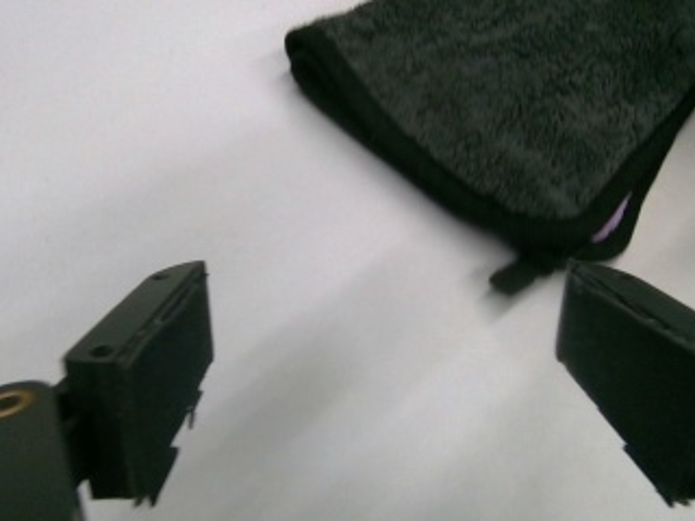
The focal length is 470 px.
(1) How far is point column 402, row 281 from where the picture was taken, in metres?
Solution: 0.171 metres
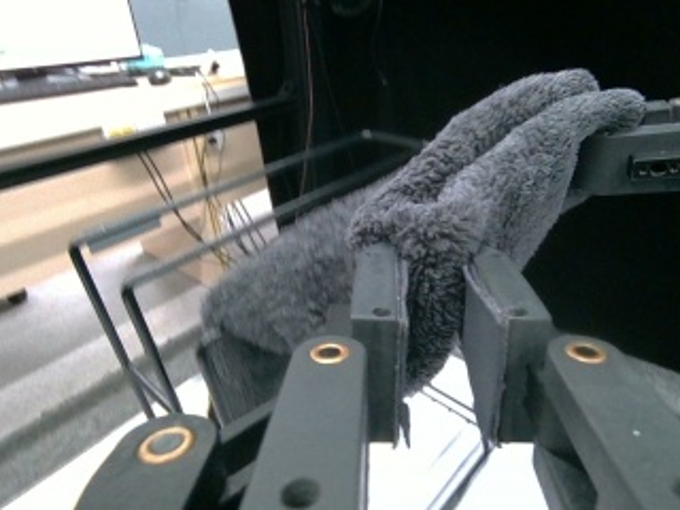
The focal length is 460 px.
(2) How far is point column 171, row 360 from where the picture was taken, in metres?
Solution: 1.458 metres
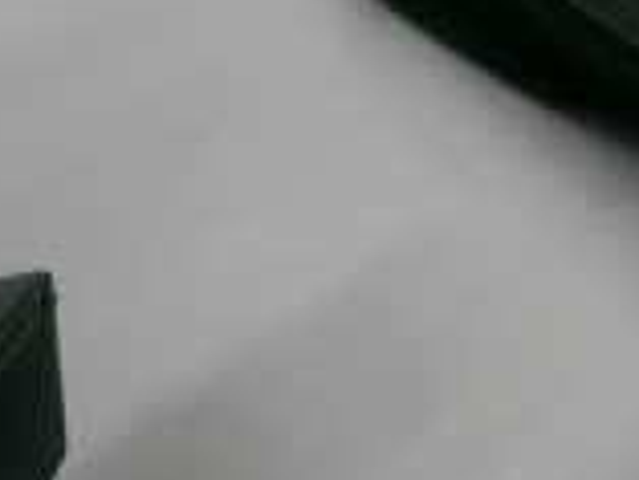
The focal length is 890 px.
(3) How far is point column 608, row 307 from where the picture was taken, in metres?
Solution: 0.165 metres
